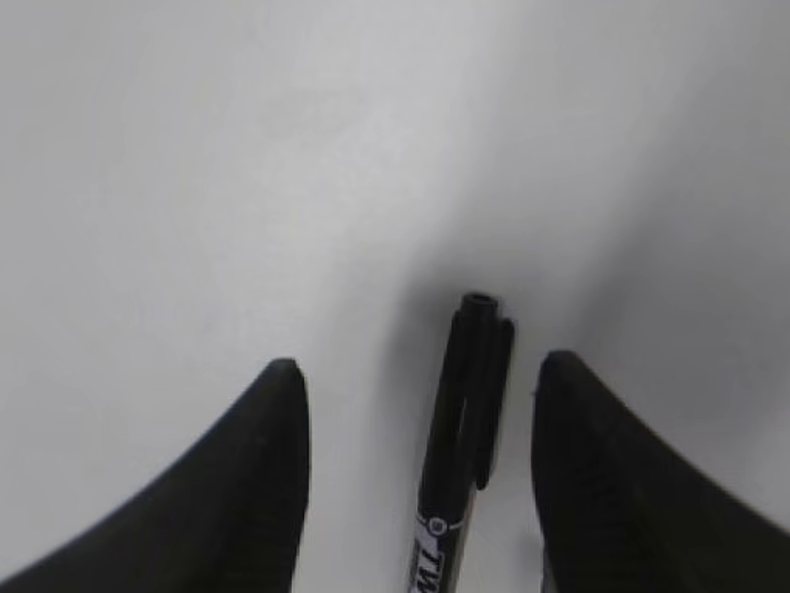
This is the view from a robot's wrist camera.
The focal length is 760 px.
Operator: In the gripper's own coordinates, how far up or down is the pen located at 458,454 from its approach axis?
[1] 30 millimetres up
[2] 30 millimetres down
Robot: 2
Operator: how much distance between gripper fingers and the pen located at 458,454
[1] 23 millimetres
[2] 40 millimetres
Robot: 2
